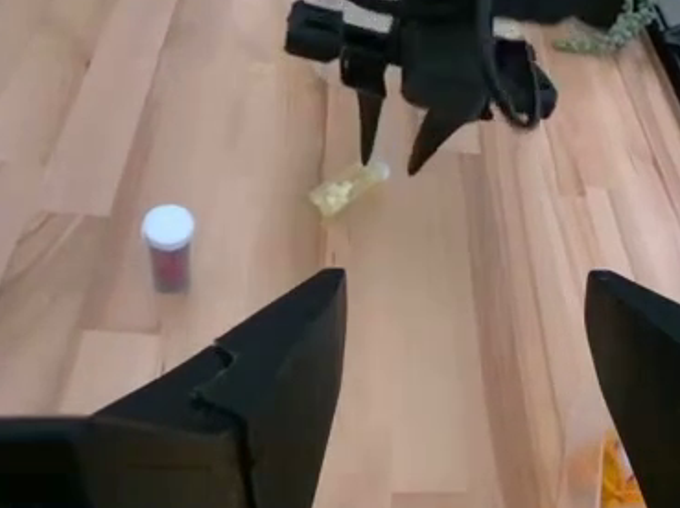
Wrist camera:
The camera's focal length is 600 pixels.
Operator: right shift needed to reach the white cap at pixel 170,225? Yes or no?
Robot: no
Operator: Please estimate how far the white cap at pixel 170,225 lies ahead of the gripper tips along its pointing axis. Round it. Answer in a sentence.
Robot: Looking down the gripper's axis, the fingertips are behind the white cap at pixel 170,225 by 20 centimetres.
